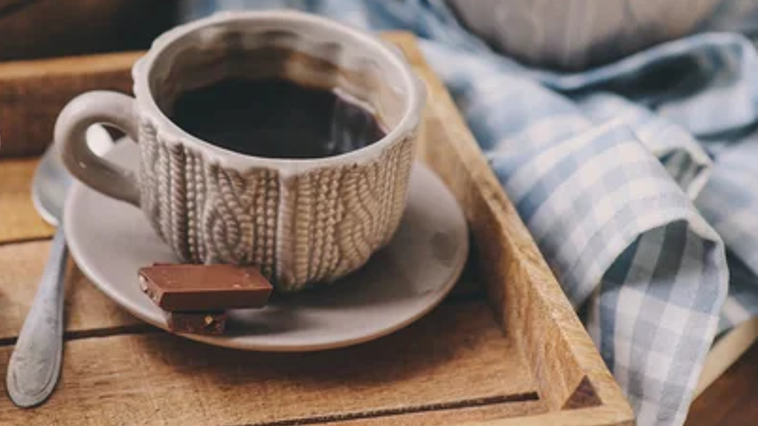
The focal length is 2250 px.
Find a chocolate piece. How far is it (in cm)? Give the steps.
Position in the image: (204, 287)
Opposite edges: (138, 281), (270, 291)
Apparent size = √((270 − 138)² + (291 − 281)²) = 132 px
Actual size ≈ 4.7 cm
Distance = focal length × actual size / apparent size = 2250 × 4.7 / 132 = 80.1 cm
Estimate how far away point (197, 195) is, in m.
0.80
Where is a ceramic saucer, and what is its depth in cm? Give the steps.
Position in the image: (298, 313)
Opposite edges: (72, 253), (453, 283)
Apparent size = √((453 − 72)² + (283 − 253)²) = 382 px
Actual size ≈ 14.3 cm
Distance = focal length × actual size / apparent size = 2250 × 14.3 / 382 = 84.2 cm
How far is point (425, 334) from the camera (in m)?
0.84
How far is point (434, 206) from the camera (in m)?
0.88
